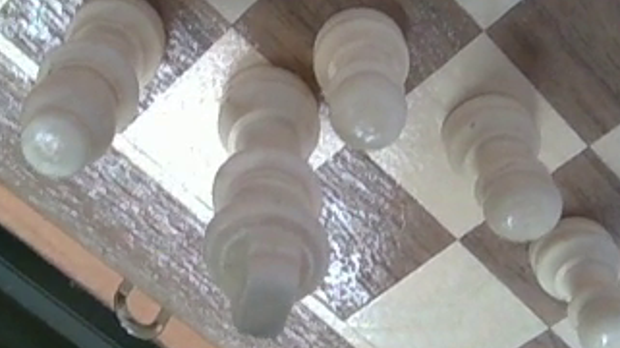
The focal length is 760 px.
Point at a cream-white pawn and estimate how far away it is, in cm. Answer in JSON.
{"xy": [84, 97], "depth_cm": 9.9}
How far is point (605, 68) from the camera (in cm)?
12.9
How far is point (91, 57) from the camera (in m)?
0.107
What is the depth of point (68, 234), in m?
0.154
